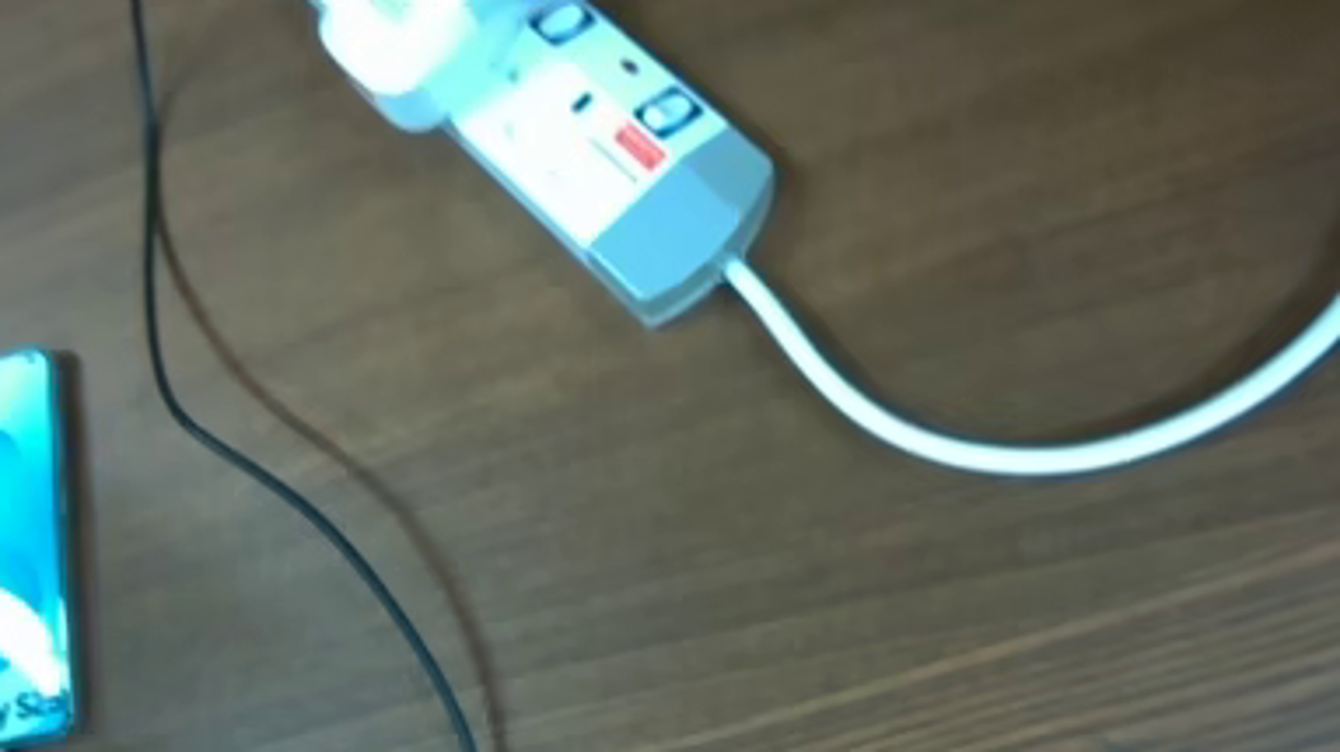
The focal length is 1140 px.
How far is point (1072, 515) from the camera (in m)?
0.343
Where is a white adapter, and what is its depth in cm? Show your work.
Location: (467, 36)
Edge pixels: (470, 152), (593, 8)
Apparent size = √((593 − 470)² + (152 − 8)²) = 189 px
Physical size ≈ 6.7 cm
Depth = focal length × physical size / apparent size = 1140 × 6.7 / 189 = 40.4 cm
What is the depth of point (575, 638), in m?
0.366
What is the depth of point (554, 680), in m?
0.365
